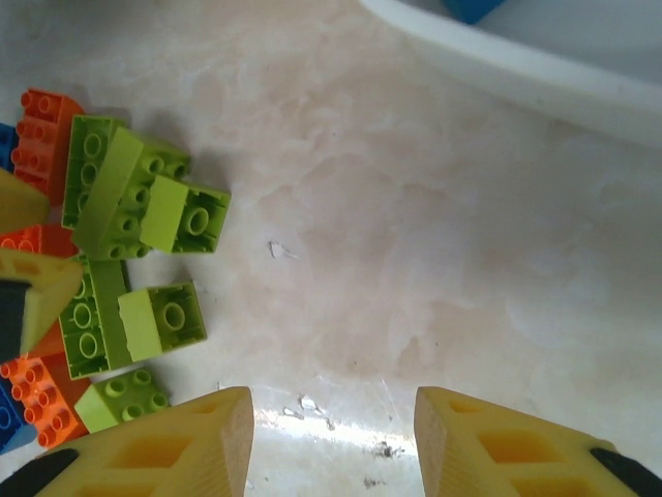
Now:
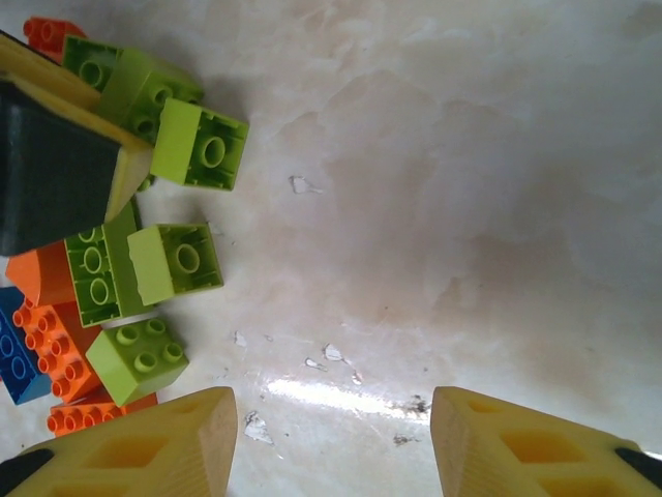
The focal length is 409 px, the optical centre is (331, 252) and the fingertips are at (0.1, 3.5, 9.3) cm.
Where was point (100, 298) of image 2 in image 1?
[89, 352]
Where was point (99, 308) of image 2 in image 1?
[88, 360]
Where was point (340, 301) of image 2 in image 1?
[314, 356]
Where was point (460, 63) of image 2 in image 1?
[416, 152]
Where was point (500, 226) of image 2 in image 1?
[451, 293]
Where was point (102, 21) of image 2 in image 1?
[95, 93]
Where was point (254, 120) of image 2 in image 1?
[236, 190]
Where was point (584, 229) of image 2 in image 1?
[521, 298]
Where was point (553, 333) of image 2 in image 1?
[499, 387]
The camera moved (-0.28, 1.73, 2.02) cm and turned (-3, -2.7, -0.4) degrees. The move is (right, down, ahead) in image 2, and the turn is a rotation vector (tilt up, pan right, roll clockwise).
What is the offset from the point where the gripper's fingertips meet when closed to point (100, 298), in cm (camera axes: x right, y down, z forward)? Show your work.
Same point in image 1: (89, 352)
Lens distortion: small
Without the rotation = (89, 352) rotated by (3, 2.7, 0.4) degrees = (116, 326)
Parallax in y = 326 - 298 = 28 px
Pixels from centre = 326 - 252 = 74 px
Depth = (focal length × move down - pixels from centre × move ahead) / parallax = (409 × 1.73 - 74 × 2.02) / 28 = (707.57 - 149.48) / 28 = 558.09 / 28 = 19.9 cm
Right of the camera = (x - centre x) × depth / focal length = (100 - 331) × 19.9 / 409 = -11.2 cm
Down from the camera = (y - centre y) × depth / focal length = (298 - 252) × 19.9 / 409 = 2.2 cm
Offset = (right, down, depth) - fingertips = (-11.2, 2.2, 19.9) - (0.1, 3.5, 9.3) = (-11.3, -1.3, 10.6) cm
Is that point where the fingertips would close? no
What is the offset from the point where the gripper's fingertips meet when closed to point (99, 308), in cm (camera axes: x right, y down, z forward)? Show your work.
Same point in image 1: (88, 360)
Lens distortion: small, but there's too little parallax to triangulate reliably
Depth by eye ≈ 21.0 cm
Right of the camera = (x - centre x) × depth / focal length = (99 - 331) × 21.0 / 409 = -11.9 cm
Down from the camera = (y - centre y) × depth / focal length = (308 - 252) × 21.0 / 409 = 2.9 cm
Offset = (right, down, depth) - fingertips = (-11.9, 2.9, 21.0) - (0.1, 3.5, 9.3) = (-12.0, -0.6, 11.7) cm
Is that point where the fingertips would close? no
